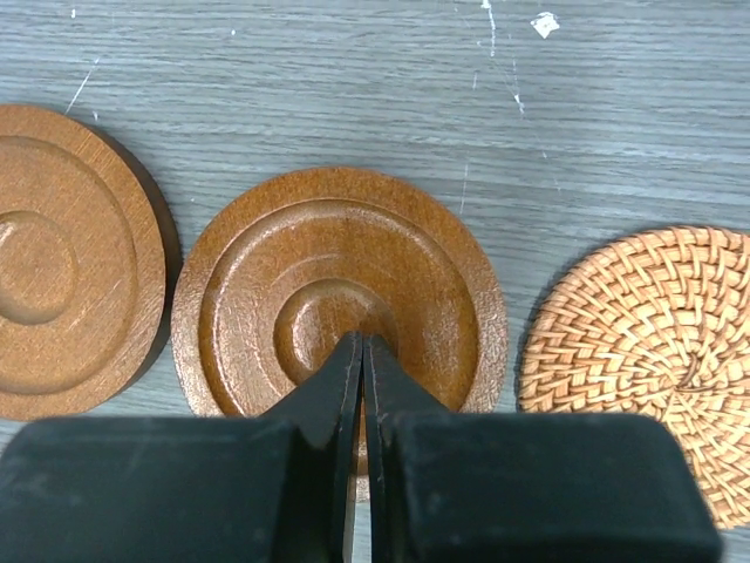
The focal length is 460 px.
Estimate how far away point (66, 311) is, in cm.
16.0
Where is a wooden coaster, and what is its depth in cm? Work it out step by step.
Location: (84, 260)
Edge pixels: (89, 130), (89, 408)
Size in the image = 408 - 130 = 278 px
Real size ≈ 9.4 cm
Distance = focal length * real size / size in the image = 460 * 9.4 / 278 = 15.6 cm
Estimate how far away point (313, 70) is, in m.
0.151
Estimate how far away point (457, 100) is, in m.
0.147
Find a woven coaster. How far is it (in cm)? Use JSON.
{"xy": [641, 331], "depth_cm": 14.2}
